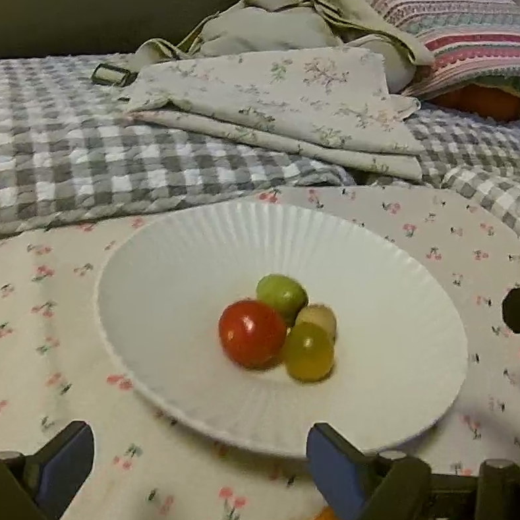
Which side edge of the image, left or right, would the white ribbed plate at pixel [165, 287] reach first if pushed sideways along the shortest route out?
Left

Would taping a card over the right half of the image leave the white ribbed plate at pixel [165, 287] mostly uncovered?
Yes

